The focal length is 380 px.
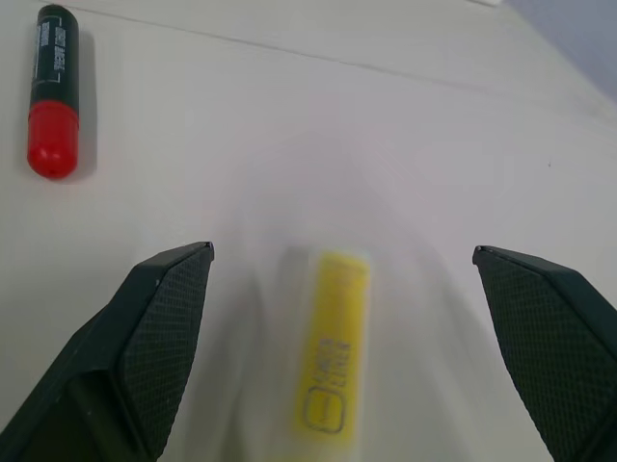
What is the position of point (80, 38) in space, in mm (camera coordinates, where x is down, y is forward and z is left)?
(-98, 194, 115)

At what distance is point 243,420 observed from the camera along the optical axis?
0.316ft

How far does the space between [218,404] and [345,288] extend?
55 millimetres

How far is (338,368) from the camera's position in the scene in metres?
0.110

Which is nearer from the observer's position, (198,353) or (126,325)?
(126,325)

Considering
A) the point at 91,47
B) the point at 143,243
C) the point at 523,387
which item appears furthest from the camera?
the point at 91,47

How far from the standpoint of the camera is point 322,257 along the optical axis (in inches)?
5.38

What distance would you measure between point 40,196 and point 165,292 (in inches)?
3.45

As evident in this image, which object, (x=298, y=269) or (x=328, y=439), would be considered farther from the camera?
(x=298, y=269)

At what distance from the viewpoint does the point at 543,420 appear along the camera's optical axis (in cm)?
7.3

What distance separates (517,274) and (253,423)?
0.238 feet

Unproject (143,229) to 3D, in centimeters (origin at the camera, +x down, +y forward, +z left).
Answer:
(0.0, 12.7, 5.4)

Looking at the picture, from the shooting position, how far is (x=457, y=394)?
11.4cm

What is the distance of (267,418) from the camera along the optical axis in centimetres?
9.8

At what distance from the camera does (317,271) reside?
13.3cm

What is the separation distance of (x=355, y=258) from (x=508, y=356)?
63 mm

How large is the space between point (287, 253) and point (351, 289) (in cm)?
2.5

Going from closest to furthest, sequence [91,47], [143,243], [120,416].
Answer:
[120,416] < [143,243] < [91,47]

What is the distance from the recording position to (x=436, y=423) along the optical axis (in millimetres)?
106

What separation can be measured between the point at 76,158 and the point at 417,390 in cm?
14.1

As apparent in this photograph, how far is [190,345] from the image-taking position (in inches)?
3.33

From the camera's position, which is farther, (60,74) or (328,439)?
(60,74)

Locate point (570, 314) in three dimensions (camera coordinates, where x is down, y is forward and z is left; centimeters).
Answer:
(1.5, 6.6, -4.6)
